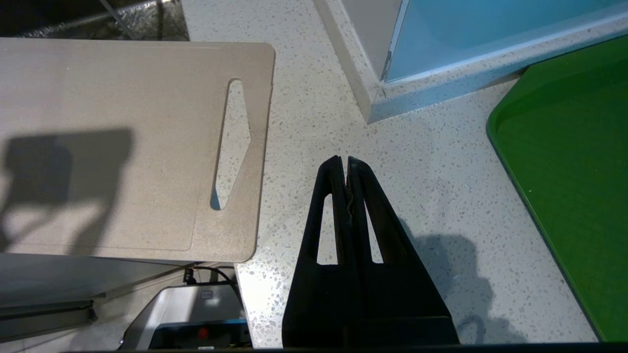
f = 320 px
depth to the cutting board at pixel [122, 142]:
34 cm
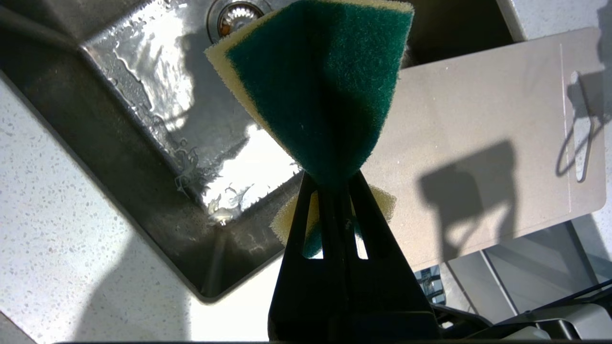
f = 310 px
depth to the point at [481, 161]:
39 cm
